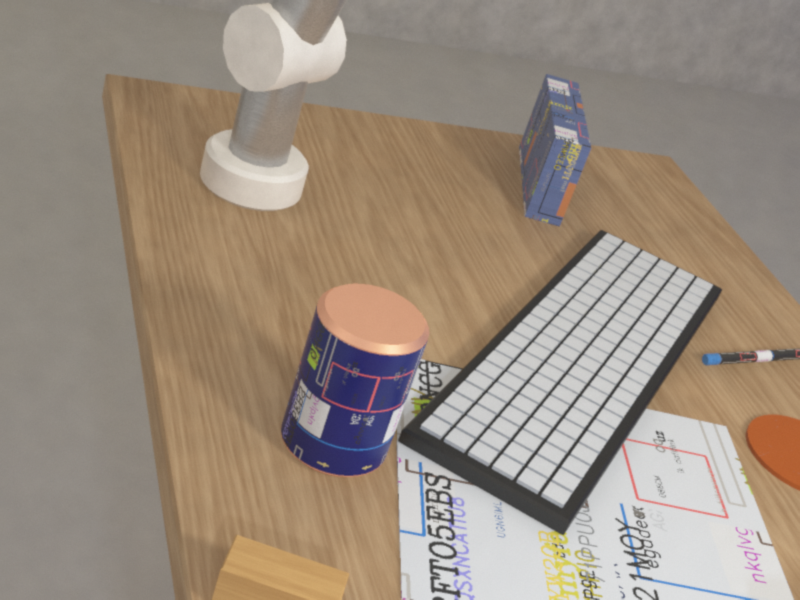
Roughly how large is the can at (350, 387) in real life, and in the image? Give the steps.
Real span ~ 12.6 cm
Opposite edges: (322, 472), (383, 288)
Span in pixels = sqrt((383 - 322)**2 + (472 - 288)**2) = 194 px
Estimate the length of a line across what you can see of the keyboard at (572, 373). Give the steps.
Real span ~ 13.1 cm
Opposite edges: (502, 328), (640, 417)
Span in pixels = sqrt((640 - 502)**2 + (417 - 328)**2) = 164 px
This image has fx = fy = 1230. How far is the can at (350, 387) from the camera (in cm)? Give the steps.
Depth = focal length * real span / span in pixels = 1230 * 12.6 / 194 = 79.9 cm
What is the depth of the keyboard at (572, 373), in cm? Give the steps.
Depth = focal length * real span / span in pixels = 1230 * 13.1 / 164 = 98.2 cm
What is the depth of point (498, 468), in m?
0.835
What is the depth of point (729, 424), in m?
0.999
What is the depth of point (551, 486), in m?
0.834
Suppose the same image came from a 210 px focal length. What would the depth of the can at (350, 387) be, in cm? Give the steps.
Depth = focal length * real span / span in pixels = 210 * 12.6 / 194 = 13.6 cm
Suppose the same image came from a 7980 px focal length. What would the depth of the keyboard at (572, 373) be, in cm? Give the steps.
Depth = focal length * real span / span in pixels = 7980 * 13.1 / 164 = 637.4 cm
